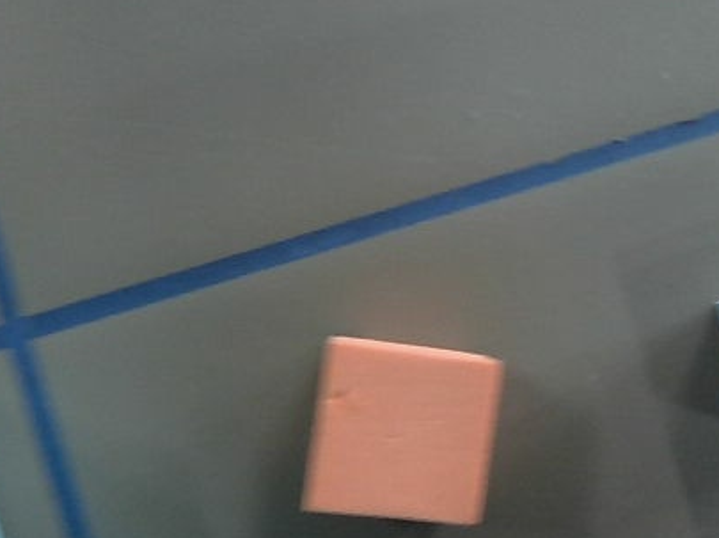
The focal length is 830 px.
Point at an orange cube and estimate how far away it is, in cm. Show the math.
Position in the image: (405, 425)
Edge pixels: (315, 421), (490, 446)
Size in the image = sqrt((490 - 315)^2 + (446 - 421)^2) = 177 px
Real size: about 6.5 cm
Distance = focal length * real size / size in the image = 830 * 6.5 / 177 = 30.5 cm
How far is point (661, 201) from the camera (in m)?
0.365
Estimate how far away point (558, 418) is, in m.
0.365
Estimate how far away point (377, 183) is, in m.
0.354
